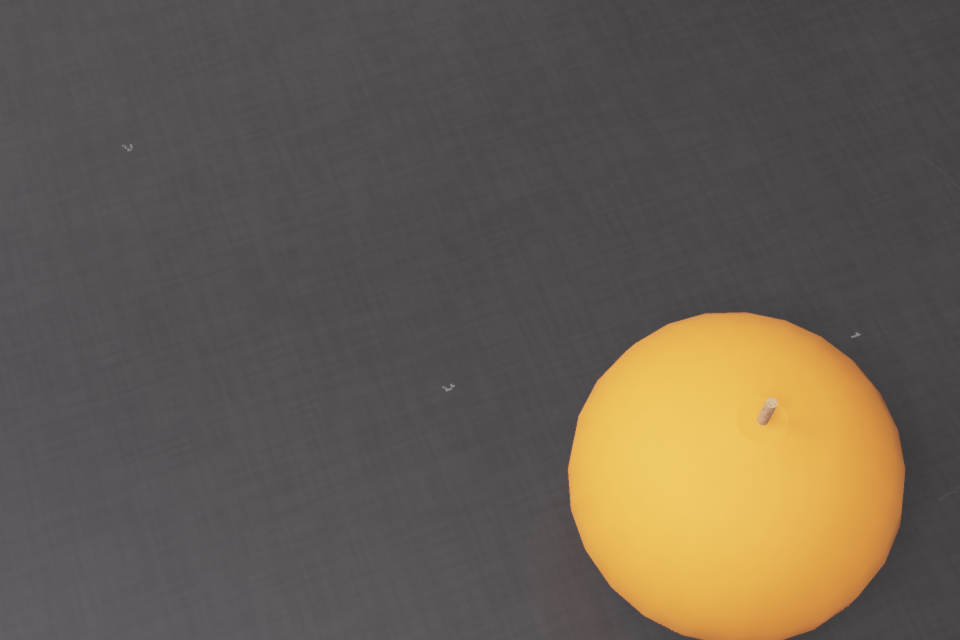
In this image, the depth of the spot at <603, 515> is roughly 12.7 in.
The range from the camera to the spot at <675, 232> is 16.4 in.
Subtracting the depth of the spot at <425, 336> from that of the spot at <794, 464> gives -3.6 in.
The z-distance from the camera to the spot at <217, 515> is 14.8 in.
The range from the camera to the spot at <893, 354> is 15.7 in.
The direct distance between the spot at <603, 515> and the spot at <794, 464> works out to 1.8 in.
